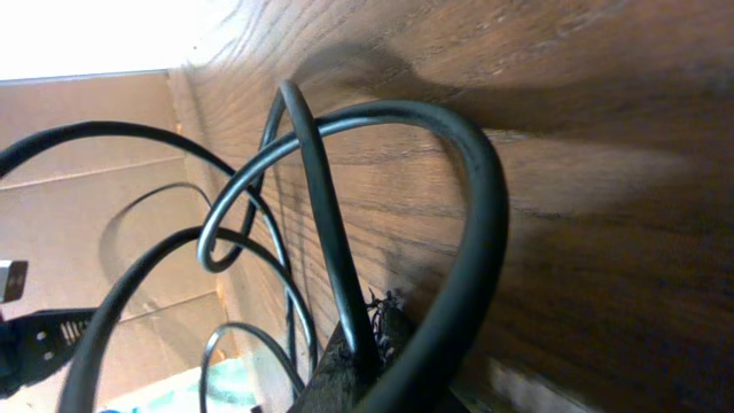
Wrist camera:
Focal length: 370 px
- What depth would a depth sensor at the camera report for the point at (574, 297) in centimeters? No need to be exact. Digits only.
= 5
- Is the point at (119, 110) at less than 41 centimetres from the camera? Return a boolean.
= False
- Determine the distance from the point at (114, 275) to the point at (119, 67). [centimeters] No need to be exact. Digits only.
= 51
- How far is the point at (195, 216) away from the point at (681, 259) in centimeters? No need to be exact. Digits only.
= 109
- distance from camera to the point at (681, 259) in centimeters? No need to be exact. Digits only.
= 4
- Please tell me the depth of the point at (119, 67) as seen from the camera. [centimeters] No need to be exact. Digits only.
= 84
